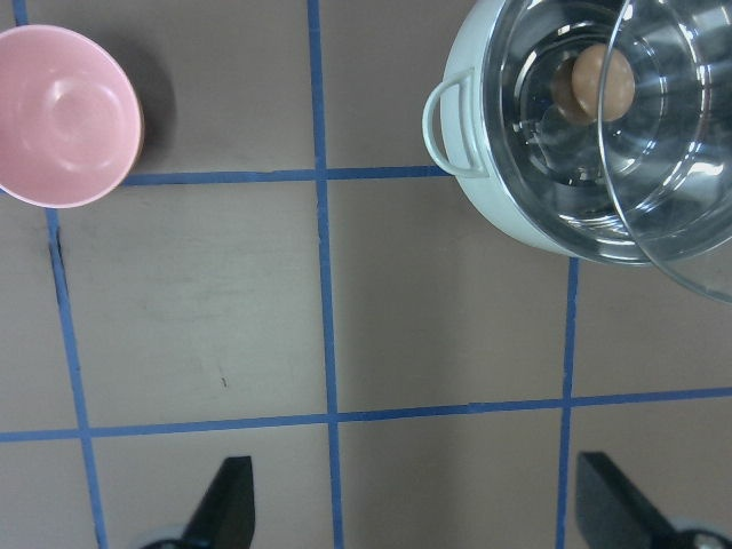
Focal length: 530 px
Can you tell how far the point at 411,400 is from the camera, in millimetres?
529 millimetres
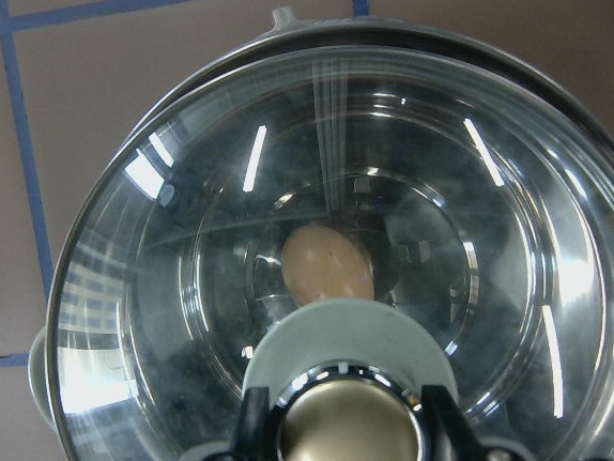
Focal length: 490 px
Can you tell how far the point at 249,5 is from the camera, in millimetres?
314 millimetres
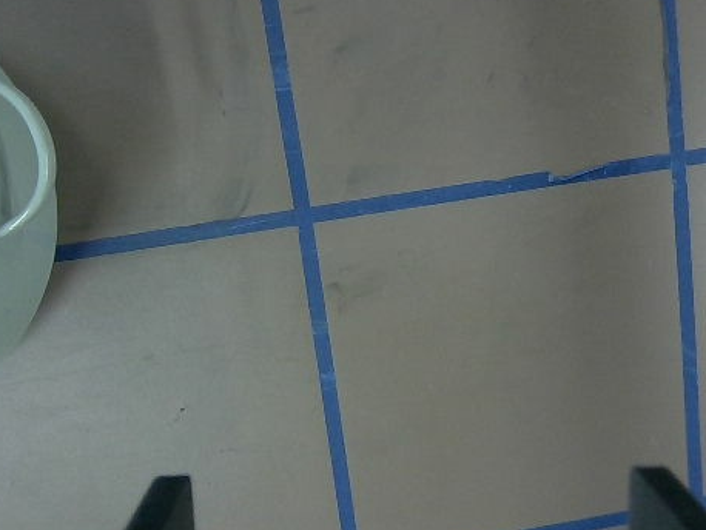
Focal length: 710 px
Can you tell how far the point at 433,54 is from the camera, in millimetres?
415 millimetres
